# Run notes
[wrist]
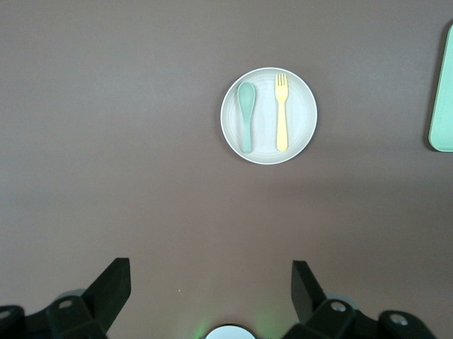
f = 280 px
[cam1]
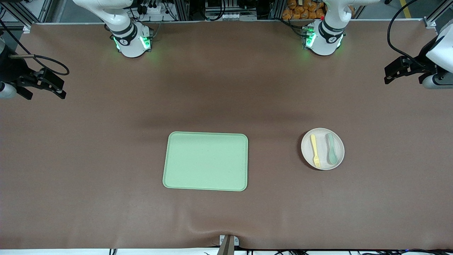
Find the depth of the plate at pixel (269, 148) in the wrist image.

Around 60.7 centimeters.

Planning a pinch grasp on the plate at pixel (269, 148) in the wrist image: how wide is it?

I'd put it at 20.3 centimeters.

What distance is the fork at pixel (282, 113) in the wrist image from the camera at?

58.3 centimeters from the camera.

